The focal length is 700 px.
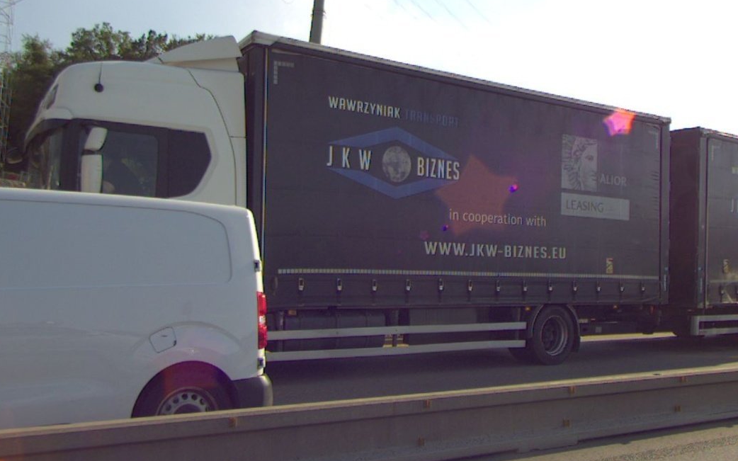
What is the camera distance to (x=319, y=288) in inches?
336

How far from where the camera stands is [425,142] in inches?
374

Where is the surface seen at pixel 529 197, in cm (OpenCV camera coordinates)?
(239, -47, 1039)

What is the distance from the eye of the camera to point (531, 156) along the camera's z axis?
10.6 m

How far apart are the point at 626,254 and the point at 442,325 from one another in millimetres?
4028

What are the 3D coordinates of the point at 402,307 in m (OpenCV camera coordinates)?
(0.47, 1.04, 9.75)

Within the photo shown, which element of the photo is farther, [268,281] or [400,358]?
[400,358]

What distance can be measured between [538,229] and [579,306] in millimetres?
2462

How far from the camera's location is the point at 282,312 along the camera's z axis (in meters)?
5.28

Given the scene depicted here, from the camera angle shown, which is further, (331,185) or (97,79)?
(331,185)

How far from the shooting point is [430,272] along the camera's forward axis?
9758 millimetres

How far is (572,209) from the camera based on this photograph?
36.1 ft

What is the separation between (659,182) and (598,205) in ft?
4.95

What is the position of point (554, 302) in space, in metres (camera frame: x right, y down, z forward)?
(2.90, 1.09, 10.81)

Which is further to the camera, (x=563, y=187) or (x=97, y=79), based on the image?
(x=563, y=187)

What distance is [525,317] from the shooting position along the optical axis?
34.5ft

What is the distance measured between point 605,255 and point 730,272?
355cm

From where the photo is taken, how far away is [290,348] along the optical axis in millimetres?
5313

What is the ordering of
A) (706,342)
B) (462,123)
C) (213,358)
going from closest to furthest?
(213,358) → (462,123) → (706,342)

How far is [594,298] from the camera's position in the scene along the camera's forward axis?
11.4 metres

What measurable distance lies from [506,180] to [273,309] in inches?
229

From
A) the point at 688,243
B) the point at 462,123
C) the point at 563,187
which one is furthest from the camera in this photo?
the point at 688,243

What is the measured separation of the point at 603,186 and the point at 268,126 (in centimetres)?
590
